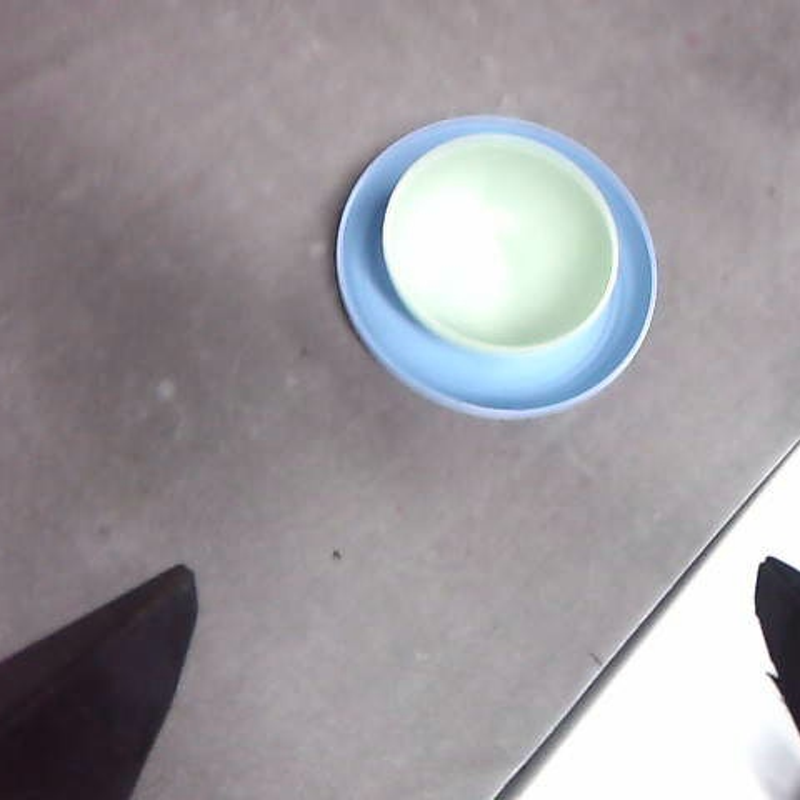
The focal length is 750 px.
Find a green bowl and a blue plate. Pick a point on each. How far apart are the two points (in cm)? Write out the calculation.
Green bowl: pixel (497, 234), depth ≈ 49.4 cm
Blue plate: pixel (472, 382), depth ≈ 46.3 cm
Offset across the image ≈ 9.9 cm
Depth offset = 49.4 - 46.3 = 3.1 cm
Distance = √(offset across the image² + depth offset²) = √(9.9² + 3.1²) = 10.4 cm
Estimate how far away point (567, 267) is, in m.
0.47
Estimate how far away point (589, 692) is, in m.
0.43
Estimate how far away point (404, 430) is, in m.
0.46
